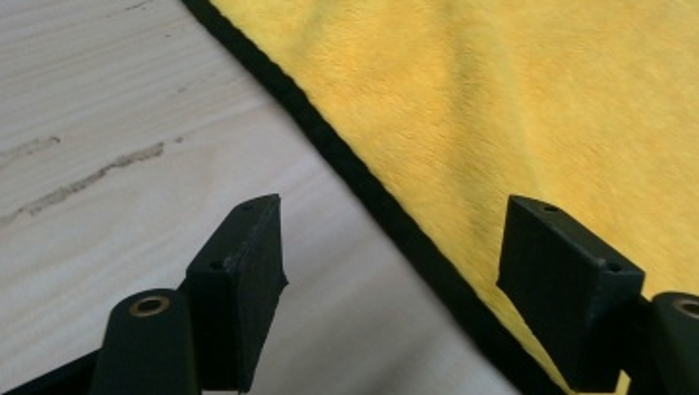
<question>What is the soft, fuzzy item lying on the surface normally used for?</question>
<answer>It is normally used for wiping, drying or cleaning things.</answer>
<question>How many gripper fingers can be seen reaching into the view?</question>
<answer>Two fingers</answer>
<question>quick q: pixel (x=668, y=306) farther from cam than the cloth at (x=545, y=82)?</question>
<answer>no</answer>
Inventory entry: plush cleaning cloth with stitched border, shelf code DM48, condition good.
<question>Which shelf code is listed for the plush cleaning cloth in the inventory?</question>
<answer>The shelf code listed is DM48.</answer>
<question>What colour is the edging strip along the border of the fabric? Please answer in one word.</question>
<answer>Black</answer>
